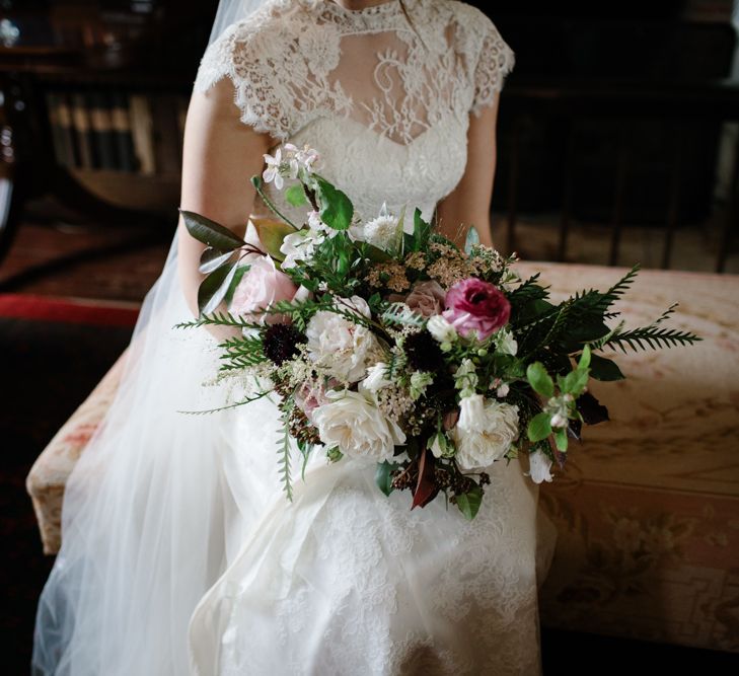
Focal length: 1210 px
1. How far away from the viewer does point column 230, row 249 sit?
That's 1.40 m.
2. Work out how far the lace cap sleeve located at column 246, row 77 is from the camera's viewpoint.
It's about 1.63 m away.
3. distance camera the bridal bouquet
The camera is 1.31 m from the bridal bouquet.
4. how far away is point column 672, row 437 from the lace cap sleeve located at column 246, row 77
roughly 0.79 m
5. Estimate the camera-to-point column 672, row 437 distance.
1.75 m from the camera.
